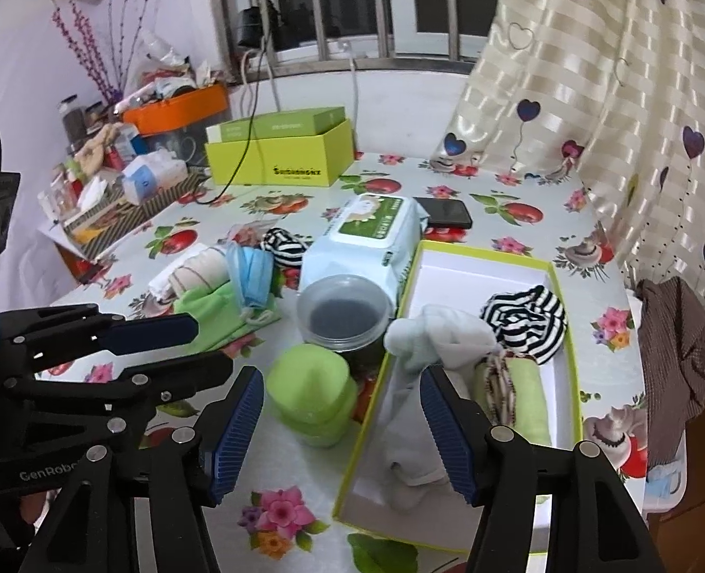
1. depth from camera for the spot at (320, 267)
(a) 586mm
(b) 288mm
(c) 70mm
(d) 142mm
b
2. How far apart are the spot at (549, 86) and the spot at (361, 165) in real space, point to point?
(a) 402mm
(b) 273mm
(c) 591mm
a
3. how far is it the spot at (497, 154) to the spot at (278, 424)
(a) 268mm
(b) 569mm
b
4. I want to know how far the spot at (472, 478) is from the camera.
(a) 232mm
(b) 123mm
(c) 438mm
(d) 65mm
d
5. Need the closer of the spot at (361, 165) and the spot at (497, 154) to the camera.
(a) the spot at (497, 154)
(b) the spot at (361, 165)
a
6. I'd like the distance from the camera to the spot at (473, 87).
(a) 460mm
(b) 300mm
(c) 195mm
a
